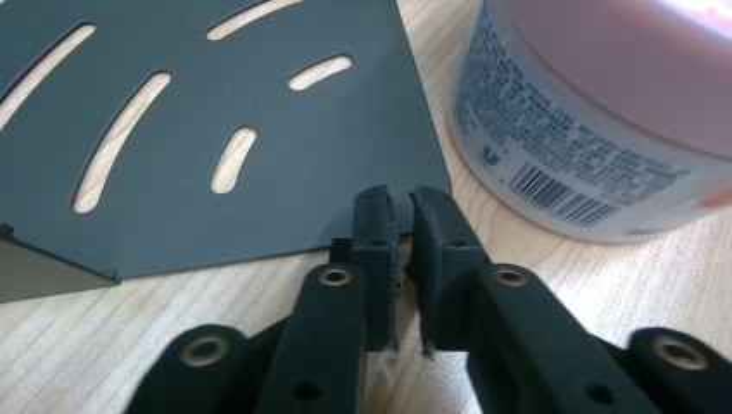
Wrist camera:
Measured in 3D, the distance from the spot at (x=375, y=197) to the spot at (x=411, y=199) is 1.1 centimetres.
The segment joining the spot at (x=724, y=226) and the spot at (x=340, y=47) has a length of 14.3 centimetres.
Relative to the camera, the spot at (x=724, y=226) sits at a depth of 11.9 centimetres.
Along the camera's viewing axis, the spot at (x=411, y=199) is 10.0 centimetres out.
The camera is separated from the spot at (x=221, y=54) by 14.0 centimetres.
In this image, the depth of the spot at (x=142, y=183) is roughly 11.8 centimetres.
